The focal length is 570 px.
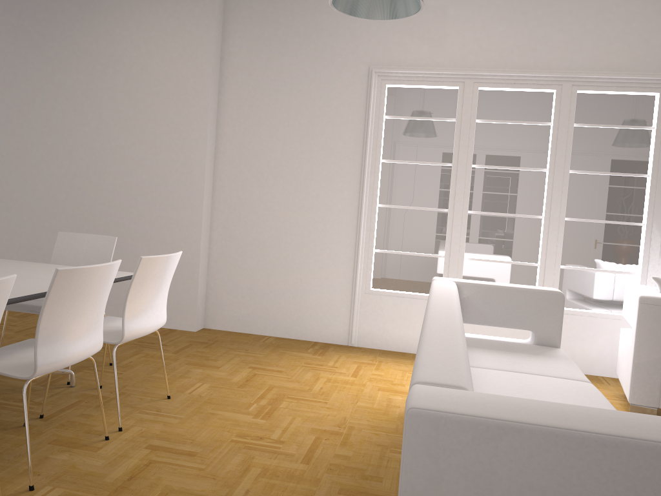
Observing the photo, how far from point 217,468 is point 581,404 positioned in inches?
64.7

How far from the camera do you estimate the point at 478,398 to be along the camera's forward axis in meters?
1.30

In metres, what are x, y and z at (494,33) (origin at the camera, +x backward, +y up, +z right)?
(-4.89, 1.73, 1.40)

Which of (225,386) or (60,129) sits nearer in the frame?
(225,386)

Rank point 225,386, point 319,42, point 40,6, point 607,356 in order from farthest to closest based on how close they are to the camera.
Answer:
point 40,6, point 319,42, point 607,356, point 225,386

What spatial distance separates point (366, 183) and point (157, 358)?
90.6 inches

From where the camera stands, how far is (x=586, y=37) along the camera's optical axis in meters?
4.75

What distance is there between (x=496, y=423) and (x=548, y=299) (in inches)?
97.8

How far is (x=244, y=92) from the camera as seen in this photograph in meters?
5.35

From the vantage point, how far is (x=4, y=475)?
248cm

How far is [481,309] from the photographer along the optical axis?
3553mm

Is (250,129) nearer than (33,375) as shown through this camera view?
No

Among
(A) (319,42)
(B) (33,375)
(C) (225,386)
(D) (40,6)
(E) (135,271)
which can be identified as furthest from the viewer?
(D) (40,6)

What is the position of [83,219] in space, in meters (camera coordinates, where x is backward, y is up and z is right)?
(-5.53, 0.16, -2.39)

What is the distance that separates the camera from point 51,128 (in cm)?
556

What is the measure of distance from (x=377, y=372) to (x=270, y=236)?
1679 mm

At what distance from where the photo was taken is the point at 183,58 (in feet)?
17.3

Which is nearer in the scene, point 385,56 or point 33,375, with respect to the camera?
point 33,375

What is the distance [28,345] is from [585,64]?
4536 mm

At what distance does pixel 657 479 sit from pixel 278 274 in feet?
14.3

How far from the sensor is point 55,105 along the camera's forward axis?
5541 millimetres

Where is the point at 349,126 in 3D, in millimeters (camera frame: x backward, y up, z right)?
(-5166, 984, 172)

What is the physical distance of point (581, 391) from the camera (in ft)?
8.35
